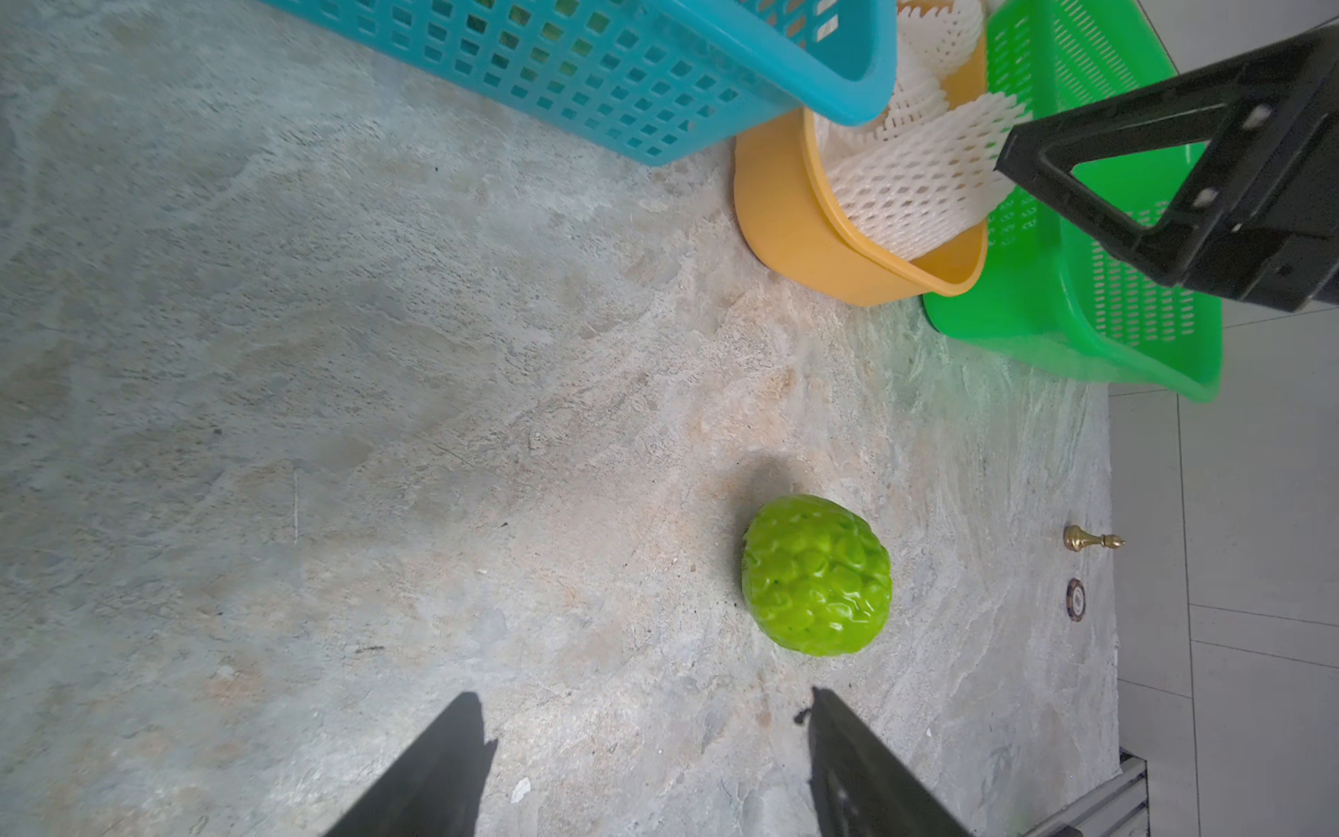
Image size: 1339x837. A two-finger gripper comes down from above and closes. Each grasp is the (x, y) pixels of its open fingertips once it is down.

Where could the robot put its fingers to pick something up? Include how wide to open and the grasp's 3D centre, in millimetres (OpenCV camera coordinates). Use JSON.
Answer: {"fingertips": [[804, 669], [828, 486]], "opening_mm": 83, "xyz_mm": [82, 63, 231]}

